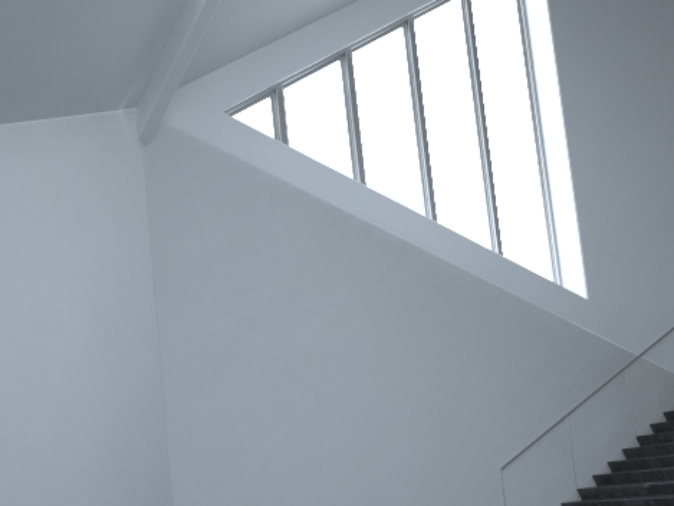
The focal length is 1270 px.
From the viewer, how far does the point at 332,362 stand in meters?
16.5

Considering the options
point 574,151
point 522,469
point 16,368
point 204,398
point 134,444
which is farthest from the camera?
point 574,151

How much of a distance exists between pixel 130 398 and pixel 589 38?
1094cm

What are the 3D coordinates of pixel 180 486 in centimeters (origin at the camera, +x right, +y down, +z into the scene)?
(-180, 270, 1480)

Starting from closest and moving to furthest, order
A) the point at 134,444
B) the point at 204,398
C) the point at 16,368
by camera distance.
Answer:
the point at 16,368
the point at 134,444
the point at 204,398

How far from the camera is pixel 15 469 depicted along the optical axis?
35.6 ft

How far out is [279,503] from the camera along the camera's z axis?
51.0ft

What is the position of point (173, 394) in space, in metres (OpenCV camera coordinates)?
(-1.91, 1.66, 15.00)

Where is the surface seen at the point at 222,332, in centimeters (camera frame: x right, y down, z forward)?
(-139, 97, 1557)

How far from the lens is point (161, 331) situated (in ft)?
49.5

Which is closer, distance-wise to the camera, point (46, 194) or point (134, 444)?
point (46, 194)

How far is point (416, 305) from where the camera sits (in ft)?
57.6

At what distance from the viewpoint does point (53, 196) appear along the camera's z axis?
12.5 metres

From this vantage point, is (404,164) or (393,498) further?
(404,164)

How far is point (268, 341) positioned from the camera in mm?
15955

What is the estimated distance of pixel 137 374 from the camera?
14.2 m

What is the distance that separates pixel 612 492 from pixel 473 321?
123 inches

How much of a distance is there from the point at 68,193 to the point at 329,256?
4.74 m

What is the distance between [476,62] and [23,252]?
10.2m

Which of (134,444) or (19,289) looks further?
(134,444)

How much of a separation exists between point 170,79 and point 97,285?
2805 mm

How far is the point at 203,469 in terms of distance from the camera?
49.3 ft

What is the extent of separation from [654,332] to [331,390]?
6.69 meters
